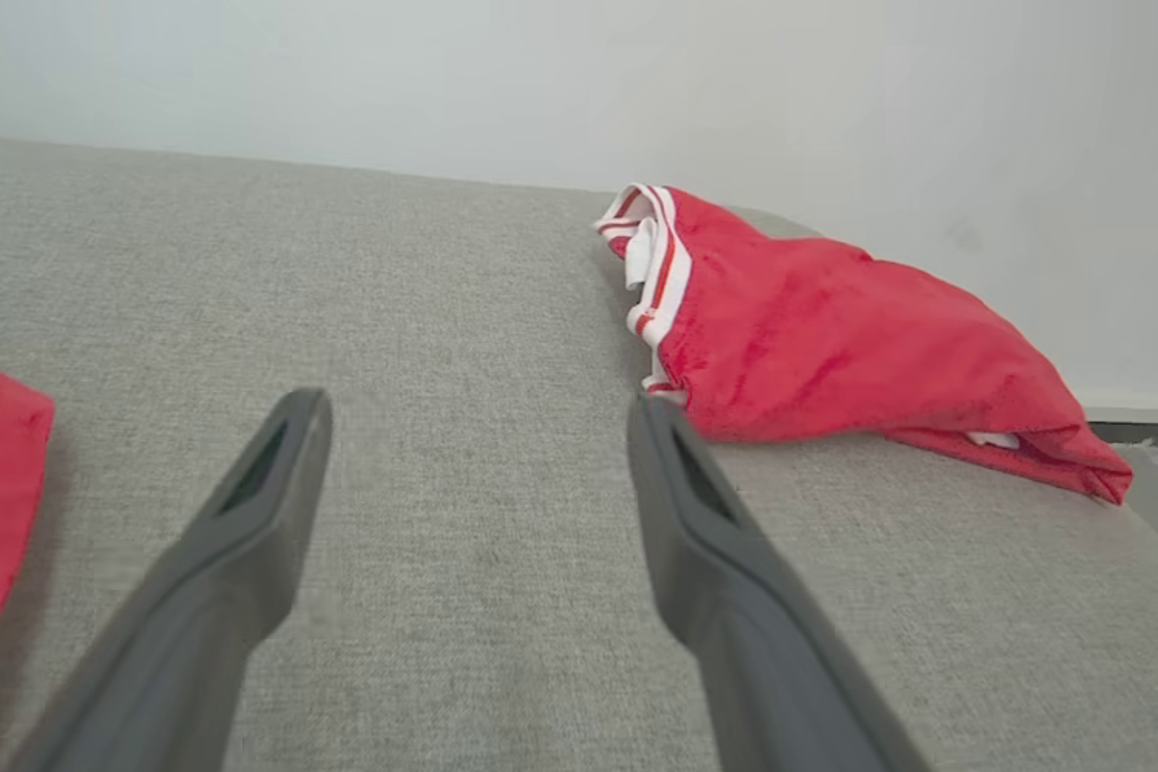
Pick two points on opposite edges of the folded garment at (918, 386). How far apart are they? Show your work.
Real size ~ 19.3 cm
Endpoints: (641, 297), (1110, 448)
Size in pixels = sqrt((1110 - 641)**2 + (448 - 297)**2) = 493 px
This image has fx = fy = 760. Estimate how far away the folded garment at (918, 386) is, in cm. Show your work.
Distance = focal length * real size / size in pixels = 760 * 19.3 / 493 = 29.8 cm
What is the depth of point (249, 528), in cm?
8.0
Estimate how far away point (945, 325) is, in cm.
29.5
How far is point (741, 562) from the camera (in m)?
0.076
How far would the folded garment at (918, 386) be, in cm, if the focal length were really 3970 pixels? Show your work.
Distance = focal length * real size / size in pixels = 3970 * 19.3 / 493 = 155.4 cm
